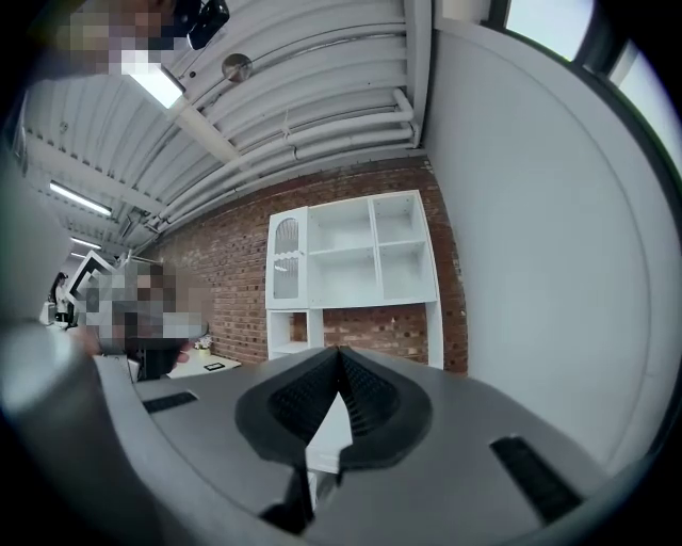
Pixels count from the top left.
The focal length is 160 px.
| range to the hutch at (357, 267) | 1.08 m |
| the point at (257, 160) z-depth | 1.23 m |
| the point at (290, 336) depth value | 1.17 m |
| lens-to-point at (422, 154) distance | 1.24 m |
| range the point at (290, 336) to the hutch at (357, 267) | 0.74 m |
